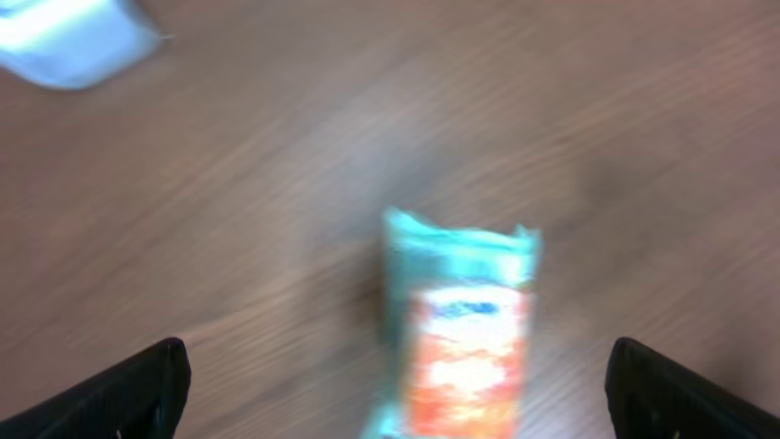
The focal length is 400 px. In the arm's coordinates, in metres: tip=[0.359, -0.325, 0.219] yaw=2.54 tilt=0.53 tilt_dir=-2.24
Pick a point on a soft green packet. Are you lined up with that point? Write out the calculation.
Soft green packet: pixel (434, 255)
Spot straight below the gripper: (379, 284)
Offset right in the picture: about 0.028 m
Offset up in the picture: about 0.024 m
Picture right, in the arm's axes = (cos(yaw), sin(yaw)) = (cos(2.54), sin(2.54)) = (-0.824, 0.566)
Picture up, in the arm's axes = (-sin(yaw), cos(yaw)) = (-0.566, -0.824)
Move = offset right * picture right + offset up * picture up = 0.028 * (-0.824, 0.566) + 0.024 * (-0.566, -0.824) = (-0.037, -0.004) m
New position = tip + move = (0.359, -0.325) + (-0.037, -0.004) = (0.322, -0.329) m
Distance to move = sqrt((-0.037)^2 + (-0.004)^2) = 0.037 m
Lined up (within 0.02 m)? 0.037 >= 0.02, so no
